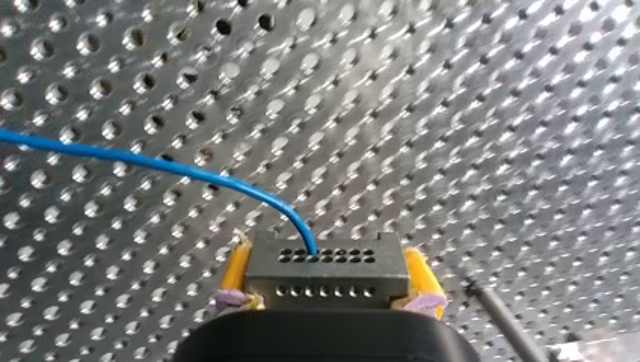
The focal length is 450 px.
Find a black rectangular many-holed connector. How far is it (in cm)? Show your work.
Location: (349, 276)
Endpoints: (246, 271), (406, 271)
Size in pixels = 406 - 246 = 160 px
Actual size ~ 4.1 cm
Depth = focal length * actual size / size in pixels = 450 * 4.1 / 160 = 11.5 cm
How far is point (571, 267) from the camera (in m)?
0.312
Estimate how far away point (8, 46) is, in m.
0.202
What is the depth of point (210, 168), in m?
0.241
